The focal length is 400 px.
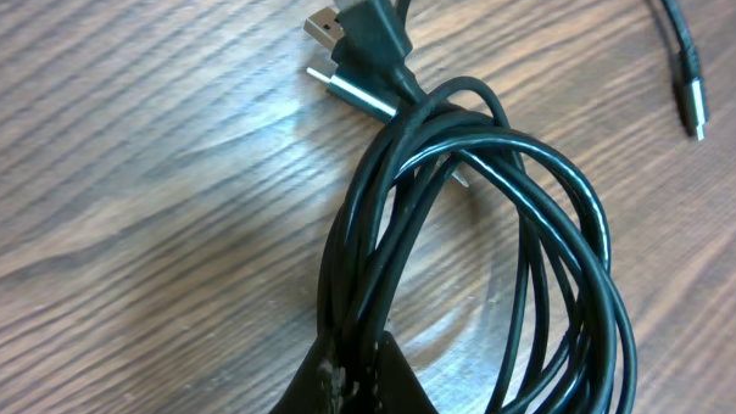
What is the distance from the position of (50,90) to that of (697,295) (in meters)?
0.291

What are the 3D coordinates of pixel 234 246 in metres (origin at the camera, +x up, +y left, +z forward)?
(-0.015, 0.050, 0.149)

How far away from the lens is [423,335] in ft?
0.538

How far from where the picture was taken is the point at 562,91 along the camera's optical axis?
0.179 metres

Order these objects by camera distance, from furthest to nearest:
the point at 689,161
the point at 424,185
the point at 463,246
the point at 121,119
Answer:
the point at 689,161 > the point at 463,246 > the point at 121,119 > the point at 424,185

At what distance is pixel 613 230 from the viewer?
0.602 feet

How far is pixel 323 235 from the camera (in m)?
0.156

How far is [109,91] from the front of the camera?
0.140m

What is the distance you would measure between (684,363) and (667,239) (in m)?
0.061

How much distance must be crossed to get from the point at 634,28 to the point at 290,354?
0.702 ft

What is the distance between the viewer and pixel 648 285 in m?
0.187

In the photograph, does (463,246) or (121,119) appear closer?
(121,119)

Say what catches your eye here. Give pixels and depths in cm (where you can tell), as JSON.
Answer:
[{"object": "black cables", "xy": [546, 197]}, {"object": "plugs", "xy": [338, 83], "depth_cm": 14.0}]

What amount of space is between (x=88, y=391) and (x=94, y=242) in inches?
2.09

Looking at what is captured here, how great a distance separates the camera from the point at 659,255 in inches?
7.43

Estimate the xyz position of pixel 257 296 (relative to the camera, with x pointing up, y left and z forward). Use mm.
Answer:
(-34, 42, 150)

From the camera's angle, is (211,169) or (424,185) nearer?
(424,185)

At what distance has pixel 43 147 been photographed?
0.446 ft
